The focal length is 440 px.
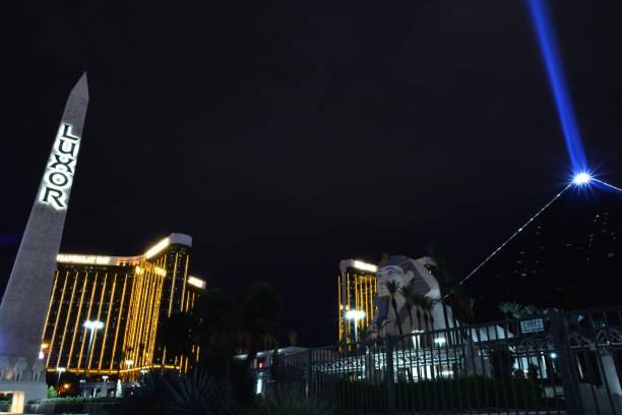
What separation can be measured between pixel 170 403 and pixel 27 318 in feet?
95.3

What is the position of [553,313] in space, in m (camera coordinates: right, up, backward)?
(4.17, -1.83, -7.50)

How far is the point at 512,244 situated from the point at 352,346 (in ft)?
150

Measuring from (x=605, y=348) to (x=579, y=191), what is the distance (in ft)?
125

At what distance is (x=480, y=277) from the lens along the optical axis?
201 feet

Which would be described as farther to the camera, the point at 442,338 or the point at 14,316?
the point at 442,338

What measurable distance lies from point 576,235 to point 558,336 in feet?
141

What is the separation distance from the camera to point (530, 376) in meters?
9.35

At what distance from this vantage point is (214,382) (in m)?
13.3

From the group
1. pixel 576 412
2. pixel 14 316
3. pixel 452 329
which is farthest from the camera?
pixel 14 316

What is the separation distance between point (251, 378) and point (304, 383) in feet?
12.4

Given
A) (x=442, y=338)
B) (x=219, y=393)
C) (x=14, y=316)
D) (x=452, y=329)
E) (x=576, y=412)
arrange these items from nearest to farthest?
(x=576, y=412), (x=452, y=329), (x=219, y=393), (x=14, y=316), (x=442, y=338)

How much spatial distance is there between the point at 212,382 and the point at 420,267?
5784 centimetres

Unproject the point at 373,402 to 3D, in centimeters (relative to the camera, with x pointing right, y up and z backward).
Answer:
(151, -470, -1051)

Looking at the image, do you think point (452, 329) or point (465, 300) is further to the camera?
point (465, 300)

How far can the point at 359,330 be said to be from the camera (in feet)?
229

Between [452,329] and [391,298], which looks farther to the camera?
[391,298]

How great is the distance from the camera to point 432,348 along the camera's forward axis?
959 cm

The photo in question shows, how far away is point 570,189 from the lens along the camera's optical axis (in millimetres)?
41062

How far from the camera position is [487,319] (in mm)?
63688

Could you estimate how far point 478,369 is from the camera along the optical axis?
30.0 meters

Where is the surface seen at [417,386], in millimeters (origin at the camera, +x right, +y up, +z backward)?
(2426, -4075, -9945)

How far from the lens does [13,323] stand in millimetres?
33750
